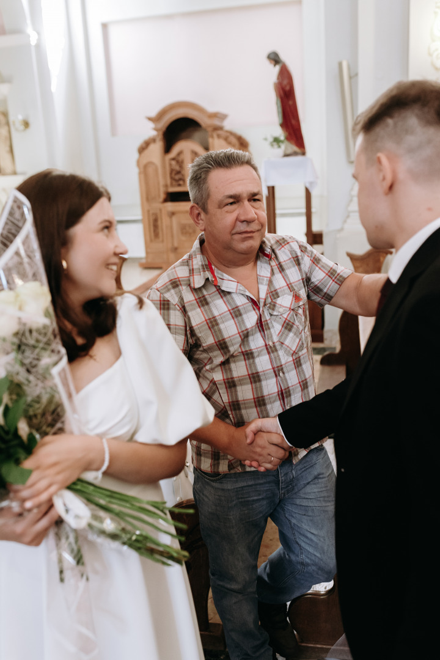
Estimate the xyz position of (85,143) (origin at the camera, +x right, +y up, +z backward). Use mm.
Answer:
(-2773, 3860, -12016)

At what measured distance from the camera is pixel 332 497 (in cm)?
216

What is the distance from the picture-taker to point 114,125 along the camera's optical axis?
1203 centimetres

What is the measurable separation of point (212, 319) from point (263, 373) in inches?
10.4

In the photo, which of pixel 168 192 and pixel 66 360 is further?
pixel 168 192

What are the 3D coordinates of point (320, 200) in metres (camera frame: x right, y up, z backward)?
(1.81, 2.33, -10.45)

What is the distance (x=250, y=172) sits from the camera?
7.22ft

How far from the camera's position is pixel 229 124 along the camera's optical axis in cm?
1125

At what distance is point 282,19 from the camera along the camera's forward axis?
10.5m

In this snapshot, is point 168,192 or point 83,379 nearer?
point 83,379

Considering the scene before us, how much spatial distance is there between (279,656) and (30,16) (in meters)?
10.9

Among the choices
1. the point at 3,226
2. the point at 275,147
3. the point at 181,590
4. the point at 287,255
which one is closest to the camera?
the point at 3,226

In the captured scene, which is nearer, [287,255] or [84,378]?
[84,378]

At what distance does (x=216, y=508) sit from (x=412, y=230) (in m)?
1.25

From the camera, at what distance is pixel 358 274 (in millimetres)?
2346

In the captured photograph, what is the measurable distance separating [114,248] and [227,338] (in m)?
0.75

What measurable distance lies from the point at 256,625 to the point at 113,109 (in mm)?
11624

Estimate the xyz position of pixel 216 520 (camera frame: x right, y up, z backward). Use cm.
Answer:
(-1, -68, -207)

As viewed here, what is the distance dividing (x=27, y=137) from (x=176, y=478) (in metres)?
9.52

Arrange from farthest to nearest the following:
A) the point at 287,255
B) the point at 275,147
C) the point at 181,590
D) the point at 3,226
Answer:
the point at 275,147 → the point at 287,255 → the point at 181,590 → the point at 3,226

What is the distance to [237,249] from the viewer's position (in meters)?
2.09

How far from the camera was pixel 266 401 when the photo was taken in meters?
2.10

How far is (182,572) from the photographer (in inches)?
60.3
